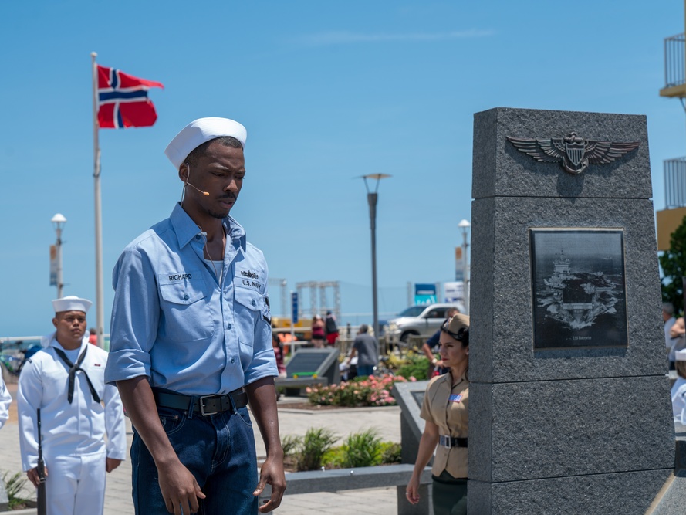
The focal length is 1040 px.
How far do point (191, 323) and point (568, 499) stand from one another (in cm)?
388

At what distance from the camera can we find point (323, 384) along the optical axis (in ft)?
77.3

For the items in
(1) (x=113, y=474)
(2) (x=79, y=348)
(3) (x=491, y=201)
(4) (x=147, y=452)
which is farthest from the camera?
(1) (x=113, y=474)

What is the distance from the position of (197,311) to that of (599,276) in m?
3.83

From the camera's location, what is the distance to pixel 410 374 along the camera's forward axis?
868 inches

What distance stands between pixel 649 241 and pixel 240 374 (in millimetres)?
4161

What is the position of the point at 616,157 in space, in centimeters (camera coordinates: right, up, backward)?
(181, 66, -692)

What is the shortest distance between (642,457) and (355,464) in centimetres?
491

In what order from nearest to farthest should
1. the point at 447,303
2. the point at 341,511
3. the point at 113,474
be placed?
the point at 341,511
the point at 113,474
the point at 447,303

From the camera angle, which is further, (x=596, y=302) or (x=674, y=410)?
(x=674, y=410)

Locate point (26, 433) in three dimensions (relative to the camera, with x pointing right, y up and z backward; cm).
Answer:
(-223, -124, -734)

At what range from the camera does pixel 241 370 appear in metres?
3.59

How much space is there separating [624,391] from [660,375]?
1.05ft

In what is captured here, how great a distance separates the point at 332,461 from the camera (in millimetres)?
11609

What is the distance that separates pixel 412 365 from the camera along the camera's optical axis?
22652mm

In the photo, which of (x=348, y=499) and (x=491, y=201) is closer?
(x=491, y=201)

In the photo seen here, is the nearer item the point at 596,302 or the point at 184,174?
the point at 184,174

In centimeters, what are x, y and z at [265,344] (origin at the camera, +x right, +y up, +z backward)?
(-28, -32, -377)

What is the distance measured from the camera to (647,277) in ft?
22.7

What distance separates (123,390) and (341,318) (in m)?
46.4

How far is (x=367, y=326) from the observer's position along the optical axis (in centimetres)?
2565

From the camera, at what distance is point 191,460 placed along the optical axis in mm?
3430

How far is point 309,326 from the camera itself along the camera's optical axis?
46.6 meters
